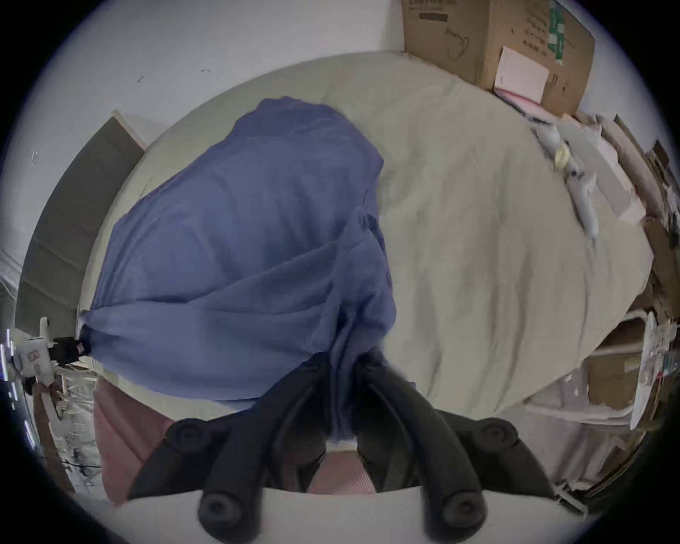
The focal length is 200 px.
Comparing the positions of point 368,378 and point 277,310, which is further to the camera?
point 277,310

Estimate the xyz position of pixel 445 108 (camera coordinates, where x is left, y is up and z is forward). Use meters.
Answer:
(-0.180, 0.281, 0.237)

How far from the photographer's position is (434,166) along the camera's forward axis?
186 millimetres

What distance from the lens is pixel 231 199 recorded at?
20.1cm

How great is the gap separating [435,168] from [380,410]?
22.3cm

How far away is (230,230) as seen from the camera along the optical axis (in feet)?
0.613

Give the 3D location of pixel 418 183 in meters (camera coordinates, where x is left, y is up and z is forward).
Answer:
(-0.078, 0.088, 0.179)

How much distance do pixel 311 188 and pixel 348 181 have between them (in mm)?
38

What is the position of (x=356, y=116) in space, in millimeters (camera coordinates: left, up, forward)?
(-24, 236, 244)

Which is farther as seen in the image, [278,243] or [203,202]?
[203,202]

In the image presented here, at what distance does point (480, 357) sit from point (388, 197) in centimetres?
15.8

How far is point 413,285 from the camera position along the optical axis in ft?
0.474

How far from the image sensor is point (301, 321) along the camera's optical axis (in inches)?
5.69

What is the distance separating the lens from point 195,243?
0.191 meters

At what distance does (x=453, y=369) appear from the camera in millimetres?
118

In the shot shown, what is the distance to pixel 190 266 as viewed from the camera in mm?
182

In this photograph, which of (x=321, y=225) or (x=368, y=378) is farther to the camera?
(x=321, y=225)

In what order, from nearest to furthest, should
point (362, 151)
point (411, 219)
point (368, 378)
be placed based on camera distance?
point (368, 378), point (411, 219), point (362, 151)

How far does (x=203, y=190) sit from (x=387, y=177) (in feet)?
0.770

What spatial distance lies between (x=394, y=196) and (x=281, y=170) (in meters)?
0.130

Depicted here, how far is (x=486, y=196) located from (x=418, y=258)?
0.375ft

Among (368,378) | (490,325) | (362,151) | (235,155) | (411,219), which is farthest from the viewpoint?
(235,155)

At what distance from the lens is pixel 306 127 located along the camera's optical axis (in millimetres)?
227
